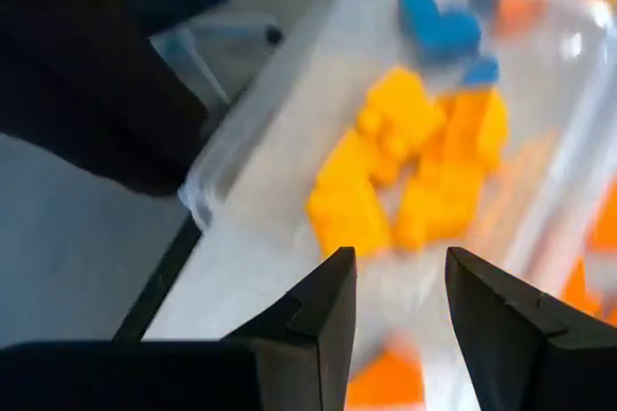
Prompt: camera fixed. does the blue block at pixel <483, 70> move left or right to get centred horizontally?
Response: left

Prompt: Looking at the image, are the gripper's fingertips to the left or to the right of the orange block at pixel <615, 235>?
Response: left

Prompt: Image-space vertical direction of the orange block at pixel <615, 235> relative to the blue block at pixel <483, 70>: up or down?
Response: down

